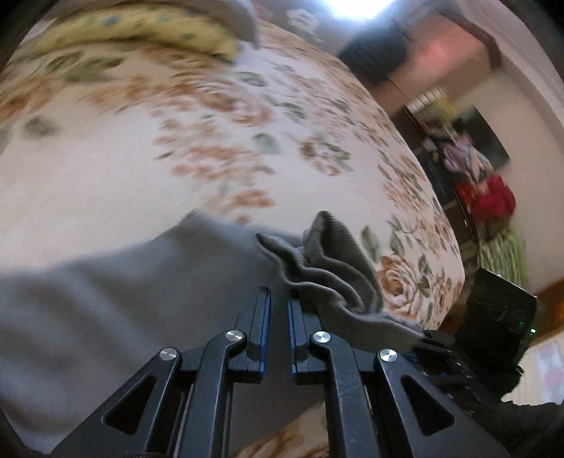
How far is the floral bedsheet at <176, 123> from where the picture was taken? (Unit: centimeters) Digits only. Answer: 22.1
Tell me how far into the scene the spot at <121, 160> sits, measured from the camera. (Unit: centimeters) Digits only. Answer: 16.5
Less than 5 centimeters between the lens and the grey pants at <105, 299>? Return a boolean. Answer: false
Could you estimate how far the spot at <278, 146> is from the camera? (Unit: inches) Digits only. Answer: 12.0
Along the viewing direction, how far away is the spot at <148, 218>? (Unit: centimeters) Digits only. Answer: 16.4
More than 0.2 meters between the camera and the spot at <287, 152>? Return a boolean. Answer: true
